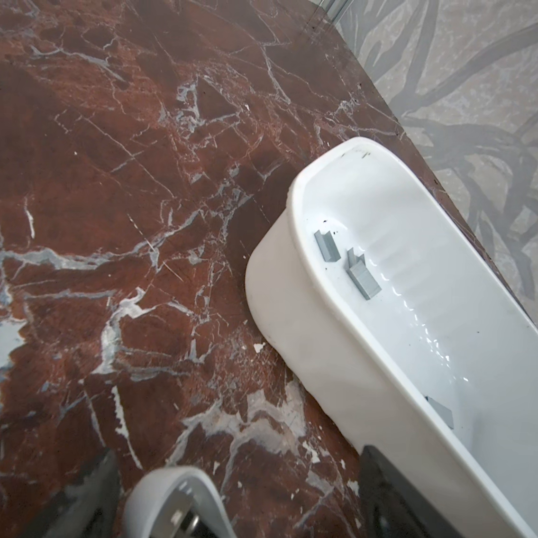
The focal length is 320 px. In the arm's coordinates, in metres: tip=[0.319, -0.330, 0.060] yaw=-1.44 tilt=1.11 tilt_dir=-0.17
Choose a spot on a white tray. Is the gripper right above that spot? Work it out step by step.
White tray: pixel (296, 339)
Where the gripper would land: (172, 477)
Offset right in the image ≈ 0.048 m
Offset up in the image ≈ 0.055 m
Image right, in the arm's axes = (cos(yaw), sin(yaw)) = (cos(-1.44), sin(-1.44)) = (0.130, -0.991)
Image up, in the arm's axes = (-sin(yaw), cos(yaw)) = (0.991, 0.130)
Move = offset right · image right + offset up · image up = 0.048 · (0.130, -0.991) + 0.055 · (0.991, 0.130) = (0.061, -0.040) m
Goal = tip + move = (0.319, -0.330) + (0.061, -0.040) = (0.380, -0.370) m
Length of the move = √(0.061² + (-0.040)²) = 0.073 m
Lined up (within 0.02 m)? 0.073 ≥ 0.02, so no
